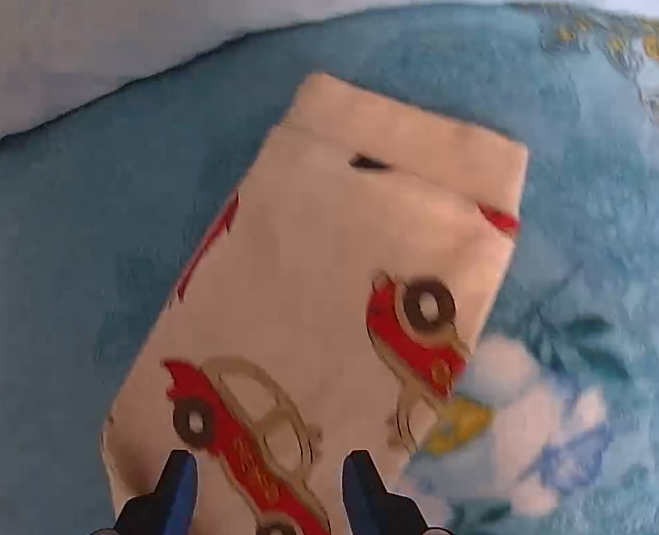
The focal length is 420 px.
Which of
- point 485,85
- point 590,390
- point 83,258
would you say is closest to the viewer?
point 590,390

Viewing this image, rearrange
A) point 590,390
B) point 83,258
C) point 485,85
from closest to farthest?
point 590,390 → point 485,85 → point 83,258

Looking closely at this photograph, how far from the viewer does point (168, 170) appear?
0.578 ft

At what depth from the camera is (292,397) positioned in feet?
0.504

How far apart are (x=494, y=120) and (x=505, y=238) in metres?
0.050

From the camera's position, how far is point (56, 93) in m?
0.187

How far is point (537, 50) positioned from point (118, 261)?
21.6cm

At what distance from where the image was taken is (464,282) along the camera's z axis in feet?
0.486

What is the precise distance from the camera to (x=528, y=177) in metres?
0.151

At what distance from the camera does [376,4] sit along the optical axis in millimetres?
167

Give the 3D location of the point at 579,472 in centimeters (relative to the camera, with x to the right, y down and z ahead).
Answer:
(10.5, 7.4, 13.2)

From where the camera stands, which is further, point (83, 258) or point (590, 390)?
point (83, 258)

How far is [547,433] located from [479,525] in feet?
0.150

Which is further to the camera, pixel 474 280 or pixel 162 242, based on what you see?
pixel 162 242

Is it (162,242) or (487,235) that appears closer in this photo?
(487,235)

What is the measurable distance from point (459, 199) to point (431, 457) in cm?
9.8

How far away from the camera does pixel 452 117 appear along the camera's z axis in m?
0.158

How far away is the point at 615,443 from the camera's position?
13.1 centimetres

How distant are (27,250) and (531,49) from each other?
10.75 inches

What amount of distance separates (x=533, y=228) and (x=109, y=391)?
198 mm

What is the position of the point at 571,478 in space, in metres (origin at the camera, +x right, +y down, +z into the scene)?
(0.102, 0.077, 0.133)

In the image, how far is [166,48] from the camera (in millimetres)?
179

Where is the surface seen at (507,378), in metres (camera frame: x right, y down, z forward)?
(0.068, 0.038, 0.143)
